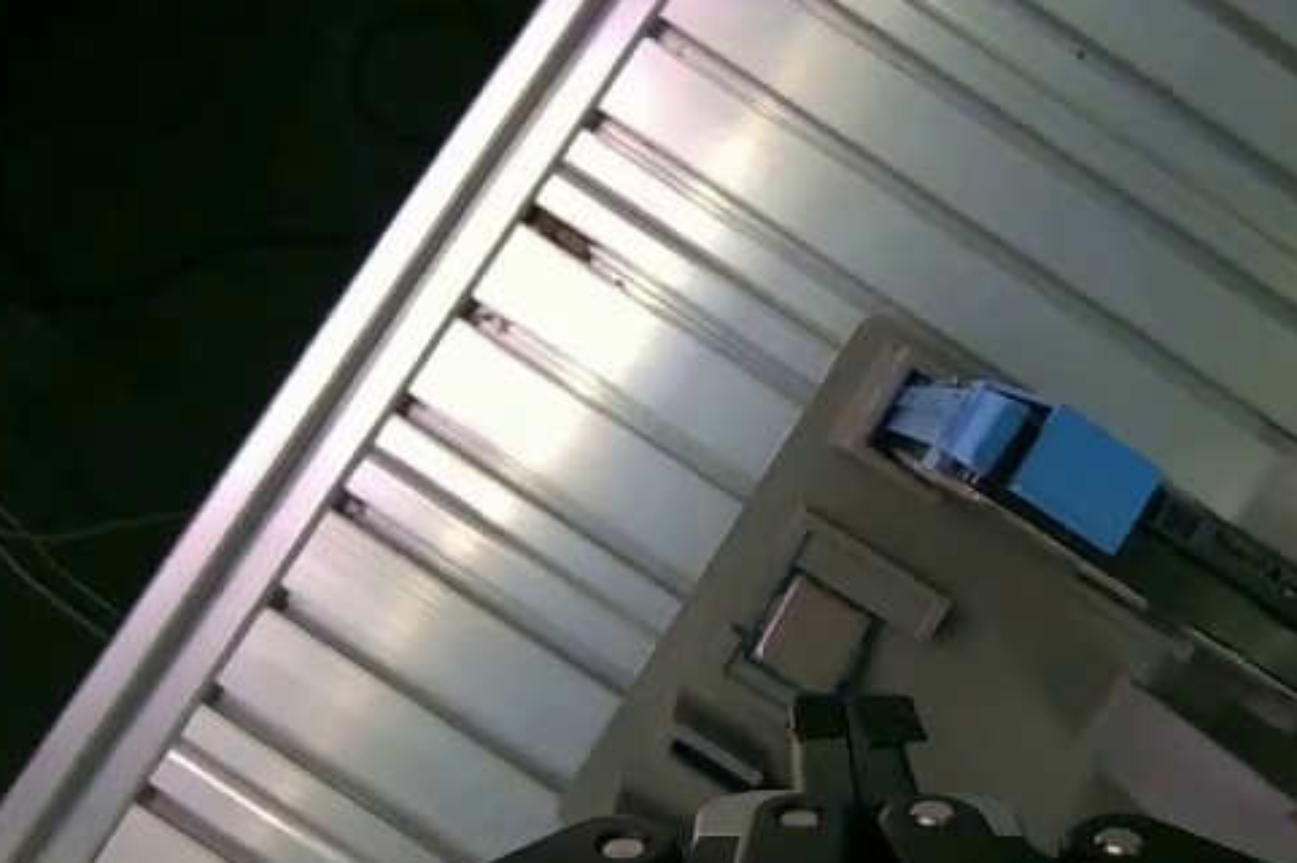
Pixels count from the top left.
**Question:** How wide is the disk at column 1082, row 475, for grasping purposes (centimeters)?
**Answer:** Around 2.7 centimeters, I'd say.

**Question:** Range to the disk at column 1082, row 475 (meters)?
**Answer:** 0.219 meters or so.

